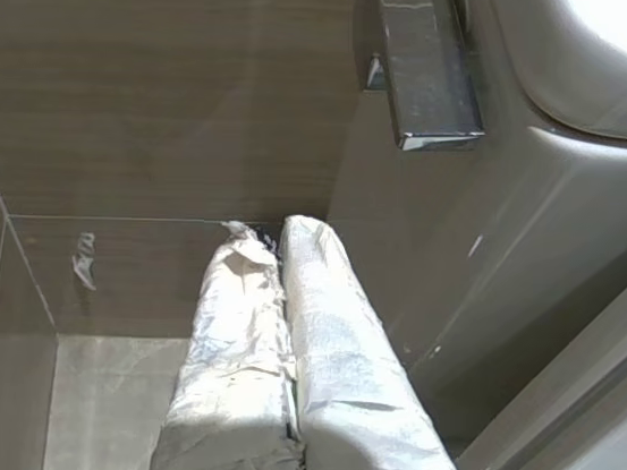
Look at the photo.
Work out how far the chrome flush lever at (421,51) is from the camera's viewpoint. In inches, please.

About 9.9 in

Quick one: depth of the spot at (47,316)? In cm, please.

About 80.8 cm

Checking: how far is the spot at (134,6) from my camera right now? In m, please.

About 0.481 m

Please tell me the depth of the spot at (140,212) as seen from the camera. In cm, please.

About 66.3 cm

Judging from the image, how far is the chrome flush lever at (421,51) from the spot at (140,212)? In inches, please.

About 18.0 in

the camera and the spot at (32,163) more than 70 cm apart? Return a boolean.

False

